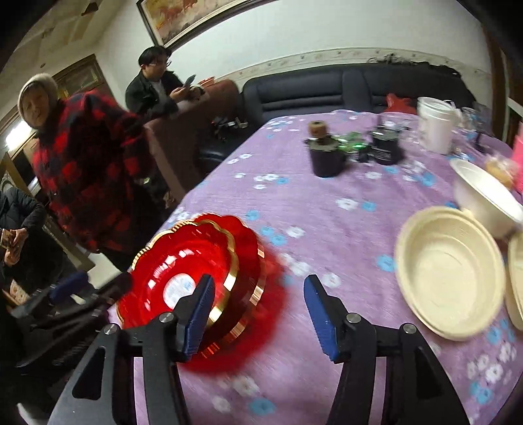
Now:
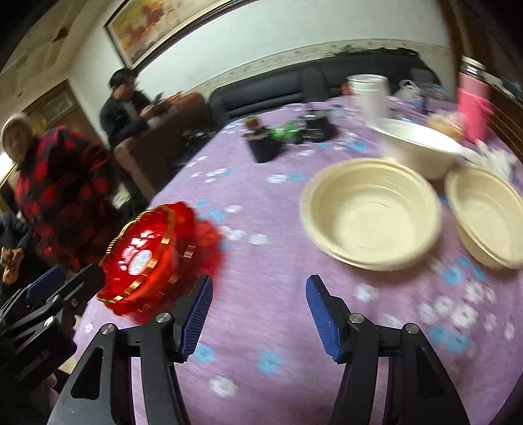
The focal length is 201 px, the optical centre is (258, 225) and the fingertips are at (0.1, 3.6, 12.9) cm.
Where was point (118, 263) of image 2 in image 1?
[148, 283]
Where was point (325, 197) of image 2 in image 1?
[412, 245]
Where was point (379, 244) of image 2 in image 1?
[447, 301]
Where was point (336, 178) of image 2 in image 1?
[423, 224]
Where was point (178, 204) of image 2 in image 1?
[226, 217]
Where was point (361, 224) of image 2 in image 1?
[433, 276]
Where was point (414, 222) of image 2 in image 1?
[478, 283]
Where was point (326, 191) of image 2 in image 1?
[413, 239]
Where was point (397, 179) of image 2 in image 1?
[472, 236]
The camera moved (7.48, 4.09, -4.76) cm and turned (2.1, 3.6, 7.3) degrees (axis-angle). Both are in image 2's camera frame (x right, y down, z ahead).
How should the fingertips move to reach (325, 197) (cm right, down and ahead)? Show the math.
Same point in image 1: (412, 245)
Lens distortion: too large to triangulate
Depth by eye: about 22.3 cm
Right of the camera: about 7.8 cm
Down from the camera: about -3.3 cm
Offset = (right, down, depth) - fingertips = (7.8, -3.3, 22.3) - (0.1, 3.6, 12.9) = (7.7, -6.9, 9.4) cm
If I closed now, would that point be between the fingertips? no
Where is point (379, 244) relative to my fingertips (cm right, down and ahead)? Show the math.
Same point in image 1: (447, 301)
Lens distortion: too large to triangulate
Depth by eye: about 18.8 cm
Right of the camera: about 13.0 cm
Down from the camera: about 2.0 cm
Offset = (right, down, depth) - fingertips = (13.0, 2.0, 18.8) - (0.1, 3.6, 12.9) = (12.9, -1.6, 5.9) cm
If I closed now, would that point be between the fingertips? no
